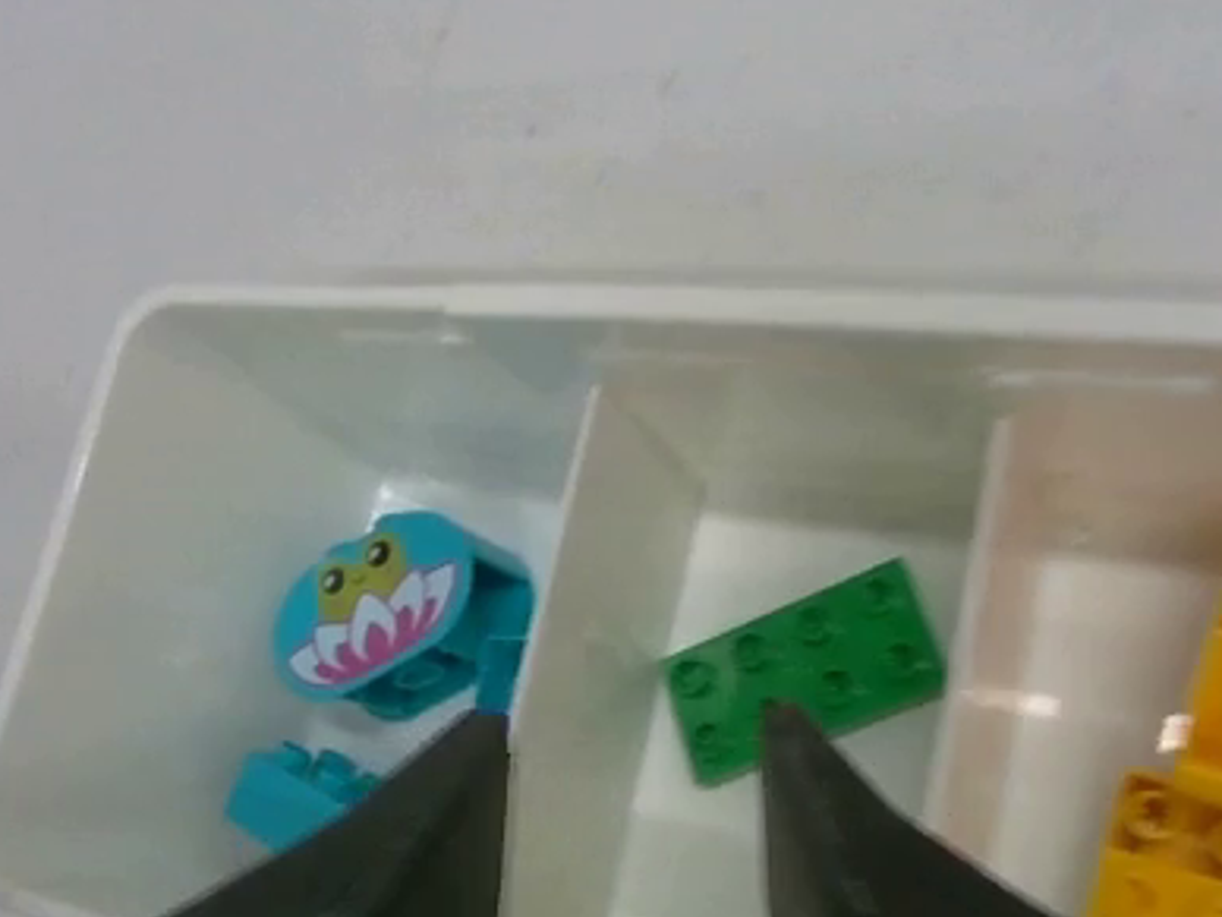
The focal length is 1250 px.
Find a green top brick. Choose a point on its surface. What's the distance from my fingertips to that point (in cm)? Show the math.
Where the fingertips would meet: pixel (633, 734), depth ~ 14.9 cm
Green top brick: pixel (848, 650), depth ~ 27.9 cm
Forward = object depth - fingertip depth = 27.9 - 14.9 = 13.0 cm
Right of the fingertips ~ 4.4 cm
Down from the fingertips ~ -0.2 cm
Total distance = sqrt(forward**2 + right**2 + down**2) = sqrt(13.0**2 + 4.4**2 + (-0.2)**2) = 13.7 cm
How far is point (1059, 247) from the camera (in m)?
0.301
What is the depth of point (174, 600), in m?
0.308
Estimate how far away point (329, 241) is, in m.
0.402
